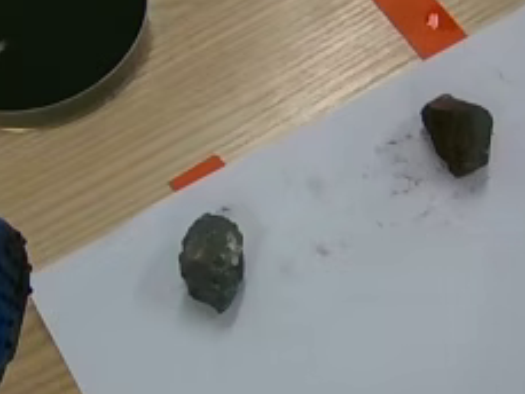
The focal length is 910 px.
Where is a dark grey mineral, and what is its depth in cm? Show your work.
Location: (212, 259)
Edge pixels: (204, 302), (221, 216)
Size in pixels = √((221 - 204)² + (302 - 216)²) = 88 px
Real size ≈ 2.7 cm
Distance = focal length × real size / size in pixels = 910 × 2.7 / 88 = 27.9 cm
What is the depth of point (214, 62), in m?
0.325
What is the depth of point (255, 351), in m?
0.280
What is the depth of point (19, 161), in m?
0.311
